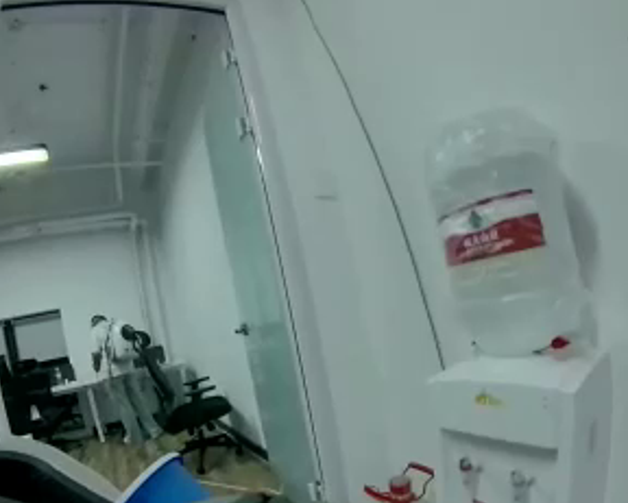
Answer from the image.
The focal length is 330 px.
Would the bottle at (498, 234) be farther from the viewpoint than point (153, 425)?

no

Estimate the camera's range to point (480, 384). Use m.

around 0.534 m

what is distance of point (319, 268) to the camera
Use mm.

around 1124 mm

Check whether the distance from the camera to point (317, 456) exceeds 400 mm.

yes

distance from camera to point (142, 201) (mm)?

around 4201 mm

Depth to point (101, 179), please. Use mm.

around 3678 mm

